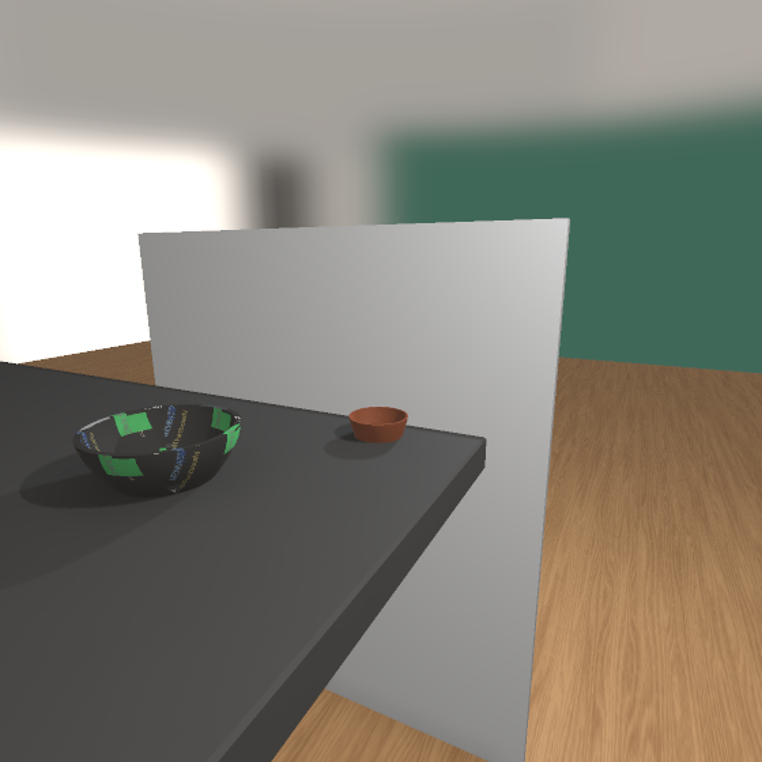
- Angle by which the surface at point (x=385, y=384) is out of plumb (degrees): 0
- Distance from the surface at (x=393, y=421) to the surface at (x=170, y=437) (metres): 0.18
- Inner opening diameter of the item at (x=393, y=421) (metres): 0.05
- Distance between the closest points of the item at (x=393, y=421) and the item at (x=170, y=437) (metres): 0.09
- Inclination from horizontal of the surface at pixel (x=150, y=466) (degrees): 72
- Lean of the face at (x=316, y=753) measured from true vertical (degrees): 90
